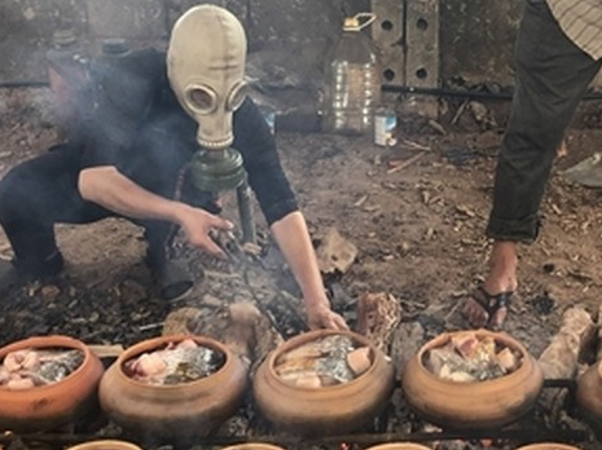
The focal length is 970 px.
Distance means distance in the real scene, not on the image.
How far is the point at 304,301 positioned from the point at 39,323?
1250 millimetres

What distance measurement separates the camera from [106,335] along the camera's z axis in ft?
13.4

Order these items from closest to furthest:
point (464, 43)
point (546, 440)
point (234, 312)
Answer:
1. point (546, 440)
2. point (234, 312)
3. point (464, 43)

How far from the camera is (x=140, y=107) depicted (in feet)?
11.7

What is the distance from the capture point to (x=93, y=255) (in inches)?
190

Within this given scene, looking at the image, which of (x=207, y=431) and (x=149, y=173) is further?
(x=149, y=173)

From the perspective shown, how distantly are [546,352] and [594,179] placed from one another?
2.57 m

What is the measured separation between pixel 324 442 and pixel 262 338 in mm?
690

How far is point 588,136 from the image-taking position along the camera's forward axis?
608 cm

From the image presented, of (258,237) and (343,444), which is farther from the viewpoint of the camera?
(258,237)

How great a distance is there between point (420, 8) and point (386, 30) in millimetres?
258

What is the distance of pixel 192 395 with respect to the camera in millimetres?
2714

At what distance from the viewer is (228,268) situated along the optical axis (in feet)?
13.8

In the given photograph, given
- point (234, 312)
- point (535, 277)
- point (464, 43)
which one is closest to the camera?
point (234, 312)

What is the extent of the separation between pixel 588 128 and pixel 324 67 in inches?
70.2

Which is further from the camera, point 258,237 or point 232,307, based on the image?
point 258,237

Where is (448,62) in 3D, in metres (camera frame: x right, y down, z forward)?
(0.97, -1.07, 6.30)

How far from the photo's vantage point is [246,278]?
412cm

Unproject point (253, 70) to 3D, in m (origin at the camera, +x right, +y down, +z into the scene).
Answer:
(-0.30, -1.00, 6.38)

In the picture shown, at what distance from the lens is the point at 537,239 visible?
485 cm

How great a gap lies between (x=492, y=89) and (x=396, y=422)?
3.80m

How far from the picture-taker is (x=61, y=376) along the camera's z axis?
2876 millimetres

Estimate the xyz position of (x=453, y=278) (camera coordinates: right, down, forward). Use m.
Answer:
(0.72, 0.25, 4.53)
